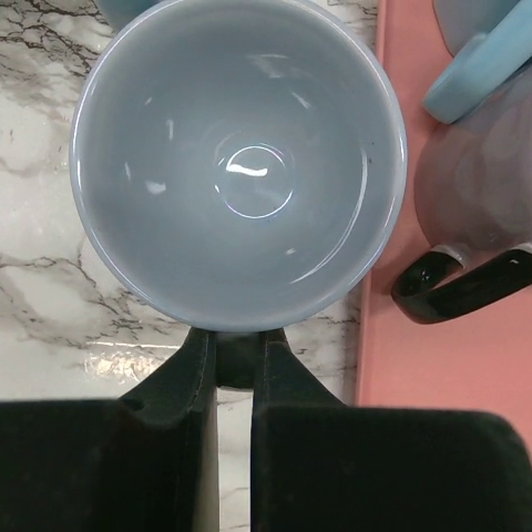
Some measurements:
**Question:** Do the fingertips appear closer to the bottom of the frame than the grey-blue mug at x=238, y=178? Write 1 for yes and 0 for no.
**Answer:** 1

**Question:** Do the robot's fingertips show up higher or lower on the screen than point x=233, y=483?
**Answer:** higher

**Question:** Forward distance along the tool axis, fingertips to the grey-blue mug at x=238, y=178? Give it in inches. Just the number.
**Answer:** 1.5

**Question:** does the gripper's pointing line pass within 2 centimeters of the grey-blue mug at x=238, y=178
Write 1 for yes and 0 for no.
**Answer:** 0

